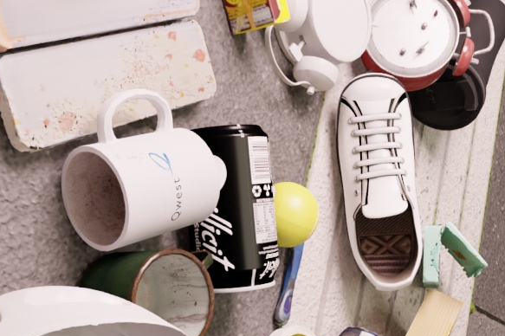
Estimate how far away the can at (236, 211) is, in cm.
72.6
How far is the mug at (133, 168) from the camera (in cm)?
64.3
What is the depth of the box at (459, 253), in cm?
95.9
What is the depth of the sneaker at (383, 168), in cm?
86.9
